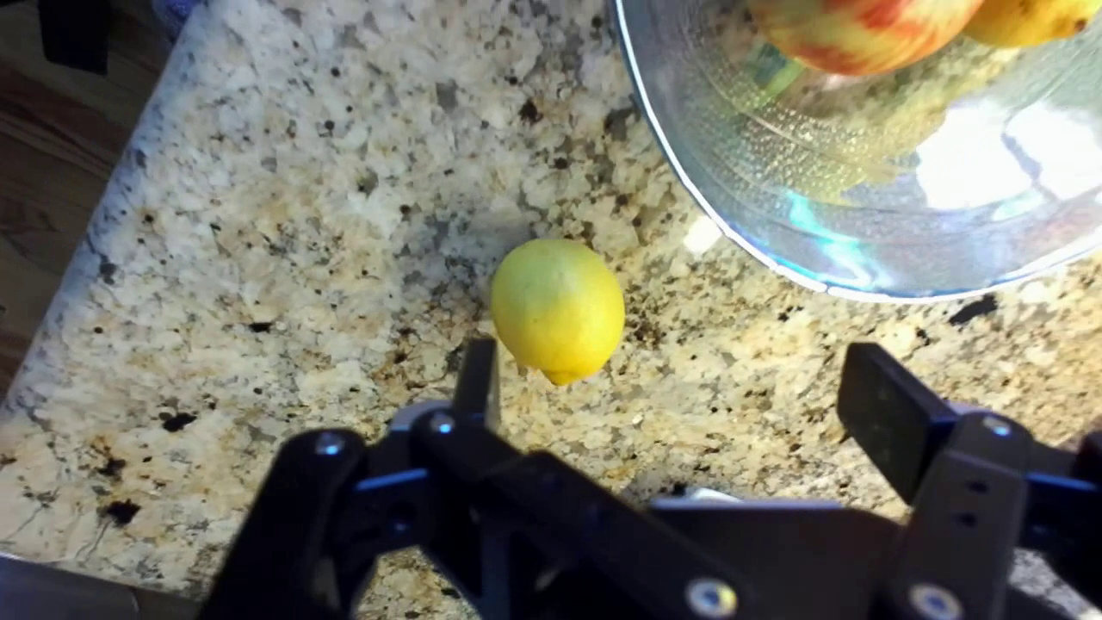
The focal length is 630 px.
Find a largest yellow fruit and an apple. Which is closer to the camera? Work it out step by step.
Largest yellow fruit: pixel (556, 298), depth ≈ 26.2 cm
Apple: pixel (851, 37), depth ≈ 20.9 cm
Depths: 20.9 < 26.2
Answer: apple
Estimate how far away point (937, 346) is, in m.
0.417
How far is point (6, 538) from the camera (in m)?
0.358
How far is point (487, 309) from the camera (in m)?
0.334
